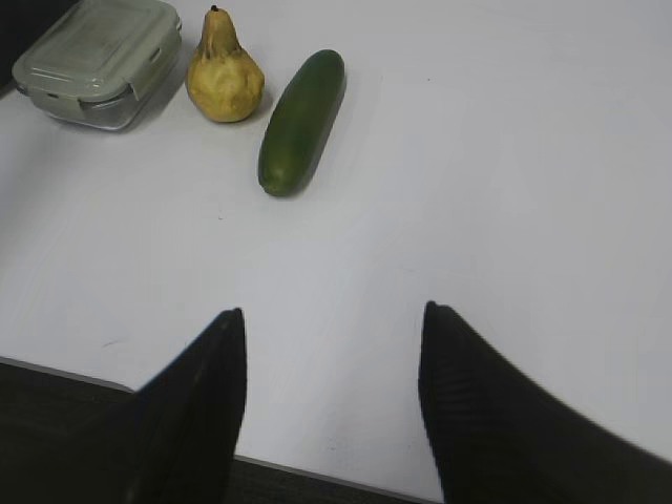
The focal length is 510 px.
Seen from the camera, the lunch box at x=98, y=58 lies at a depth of 436 mm.
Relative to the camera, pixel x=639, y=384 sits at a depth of 344 mm.
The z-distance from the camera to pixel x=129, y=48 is 446 mm.
